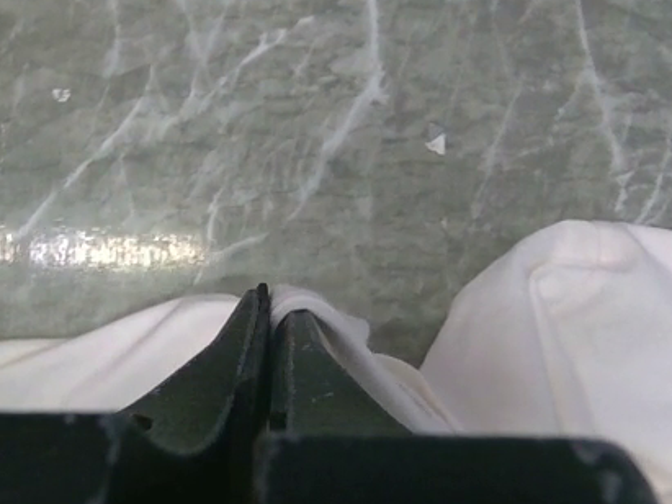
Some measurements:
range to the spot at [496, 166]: 31.3cm
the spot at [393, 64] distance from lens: 30.9cm
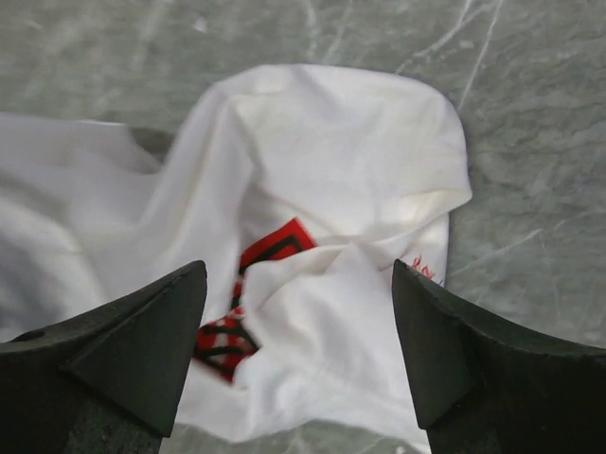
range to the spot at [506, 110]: 24.4cm
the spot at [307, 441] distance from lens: 32.8cm
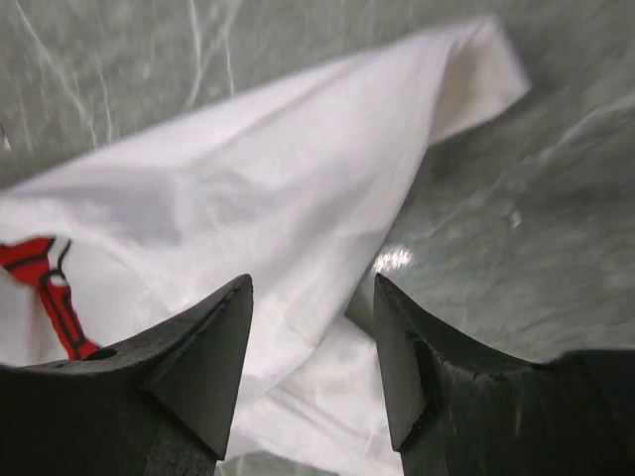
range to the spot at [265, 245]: 17.6cm
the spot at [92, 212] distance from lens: 22.0cm
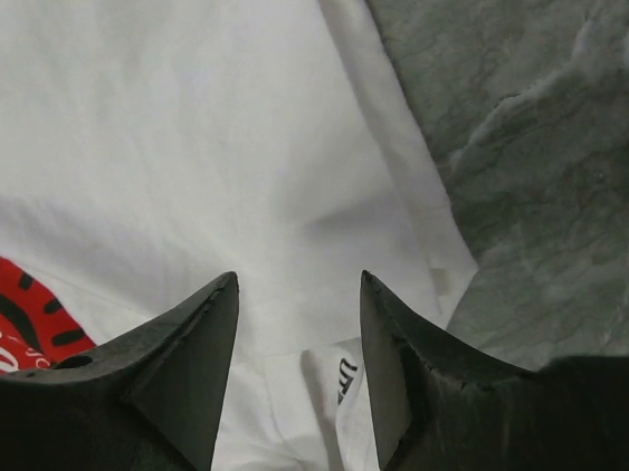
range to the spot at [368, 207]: 17.6cm
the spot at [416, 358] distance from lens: 7.8cm
